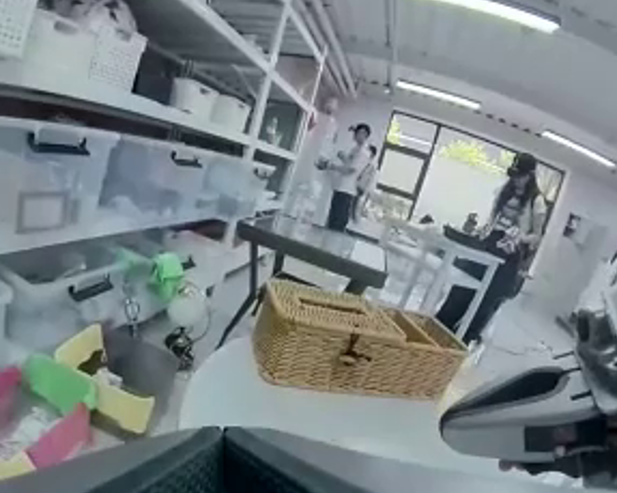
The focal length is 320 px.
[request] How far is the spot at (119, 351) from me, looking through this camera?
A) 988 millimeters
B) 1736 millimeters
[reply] A
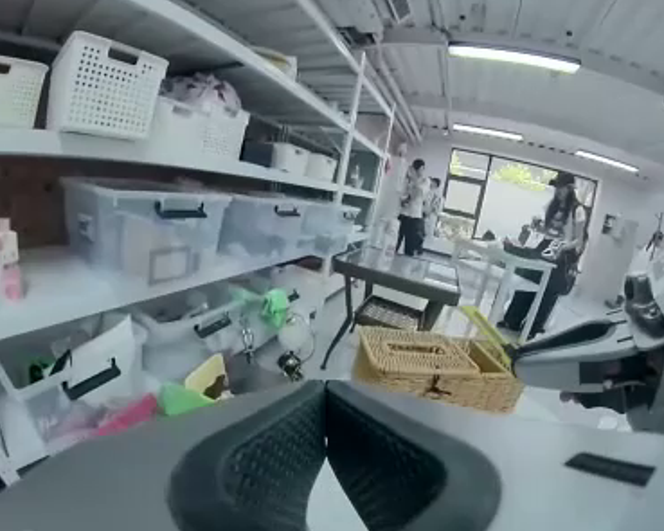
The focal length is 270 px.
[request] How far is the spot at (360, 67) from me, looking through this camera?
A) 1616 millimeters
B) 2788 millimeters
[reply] A
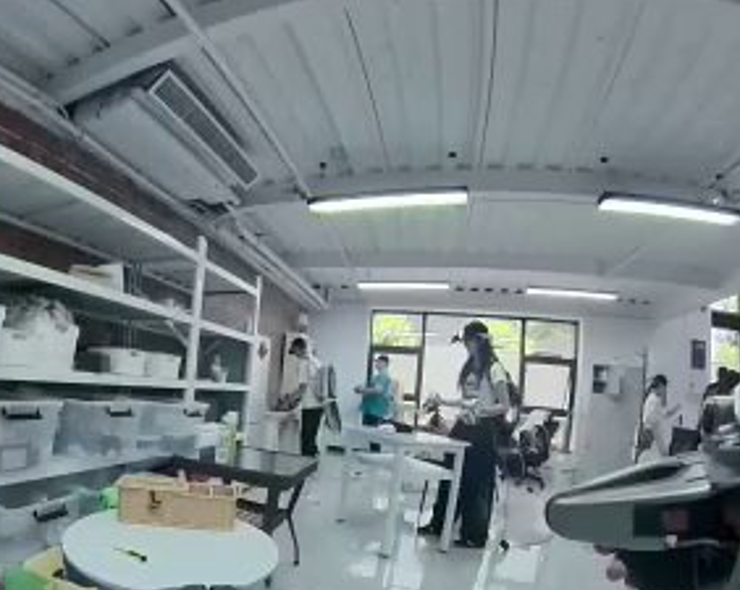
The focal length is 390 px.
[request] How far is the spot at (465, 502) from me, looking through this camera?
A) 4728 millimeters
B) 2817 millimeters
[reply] B
